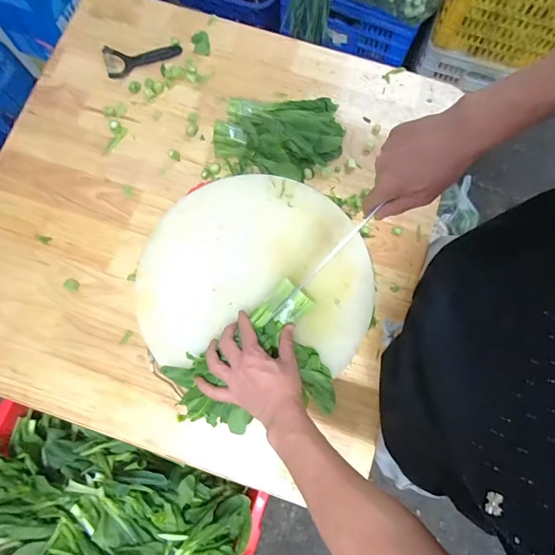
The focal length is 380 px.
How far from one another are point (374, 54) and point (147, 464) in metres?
1.409

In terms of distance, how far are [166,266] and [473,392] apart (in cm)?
45.3

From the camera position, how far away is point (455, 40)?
1.181 m

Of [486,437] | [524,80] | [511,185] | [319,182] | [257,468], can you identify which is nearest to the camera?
[486,437]

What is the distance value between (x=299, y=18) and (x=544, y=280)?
3.823ft

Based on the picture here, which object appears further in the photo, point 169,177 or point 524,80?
point 169,177

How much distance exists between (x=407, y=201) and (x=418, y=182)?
0.100 ft

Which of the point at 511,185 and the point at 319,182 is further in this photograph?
the point at 511,185

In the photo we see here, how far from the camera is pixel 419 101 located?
2.358 feet

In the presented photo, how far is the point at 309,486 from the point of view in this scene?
0.376m

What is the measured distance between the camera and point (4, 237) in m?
0.652

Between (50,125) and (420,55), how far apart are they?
1.184 meters

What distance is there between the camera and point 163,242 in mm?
605

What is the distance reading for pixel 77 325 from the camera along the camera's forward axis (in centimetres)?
62.7

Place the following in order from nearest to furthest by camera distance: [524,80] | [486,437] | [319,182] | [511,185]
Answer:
[486,437]
[524,80]
[319,182]
[511,185]

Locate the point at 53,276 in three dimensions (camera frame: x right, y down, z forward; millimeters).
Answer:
(-374, -2, 641)

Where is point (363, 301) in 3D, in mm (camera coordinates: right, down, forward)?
(138, 39, 619)

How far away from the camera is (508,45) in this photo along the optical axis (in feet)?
3.689

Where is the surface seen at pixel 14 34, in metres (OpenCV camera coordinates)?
(-0.804, -0.743, 1.173)

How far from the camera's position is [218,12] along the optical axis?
1.471 m

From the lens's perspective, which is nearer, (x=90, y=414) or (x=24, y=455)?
(x=90, y=414)

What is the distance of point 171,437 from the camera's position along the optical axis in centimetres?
59.6

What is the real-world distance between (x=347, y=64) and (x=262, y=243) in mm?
406
